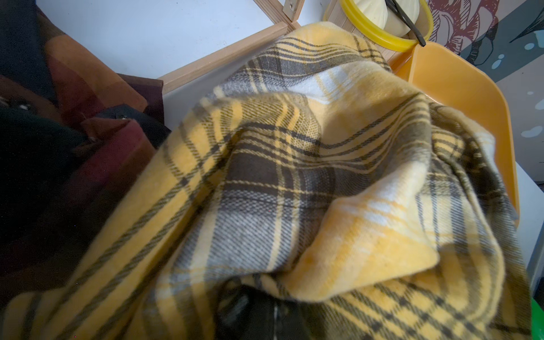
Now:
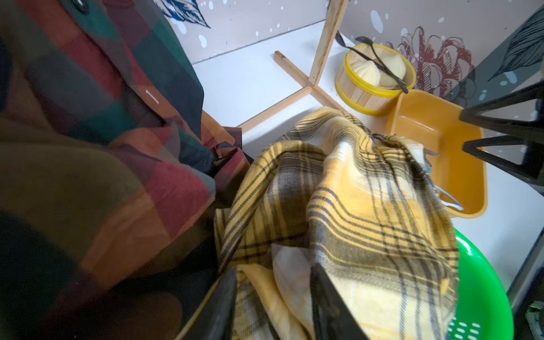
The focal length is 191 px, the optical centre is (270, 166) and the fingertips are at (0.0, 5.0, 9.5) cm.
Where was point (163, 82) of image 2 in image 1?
out of view
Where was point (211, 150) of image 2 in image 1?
[69, 125]
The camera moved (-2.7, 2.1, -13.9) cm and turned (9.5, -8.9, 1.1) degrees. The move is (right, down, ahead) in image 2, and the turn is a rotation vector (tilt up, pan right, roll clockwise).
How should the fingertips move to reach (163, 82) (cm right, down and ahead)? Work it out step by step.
Same point in image 1: out of view, so can't triangulate
Depth by eye: about 23.9 cm
Right of the camera: about -13.5 cm
Down from the camera: about -9.9 cm
From the fingertips = (right, down, depth) - fingertips = (-13.5, -9.9, 23.9) - (0.0, 5.0, 9.5) = (-13.5, -14.9, 14.4) cm
Between the fingers? no
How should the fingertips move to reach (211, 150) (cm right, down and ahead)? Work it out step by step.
Same point in image 1: (69, 125)
Lens distortion: small
With the camera's turn undone = (69, 125) rotated by (-9.5, 8.9, -1.1) degrees = (126, 164)
Shift in x = 126 - 211 = -85 px
Pixels from centre = 126 - 270 = -144 px
Depth = (focal length * move right - pixels from centre * move ahead) / shift = (191 * (-2.7) - (-144) * (-13.9)) / (-85) = (-515.7 - 2001.6) / (-85) = -2517.3 / (-85) = 29.6 cm
Right of the camera: about -9.2 cm
Down from the camera: about -2.2 cm
From the fingertips = (right, down, depth) - fingertips = (-9.2, -2.2, 29.6) - (0.0, 5.0, 9.5) = (-9.2, -7.2, 20.1) cm
Between the fingers? no
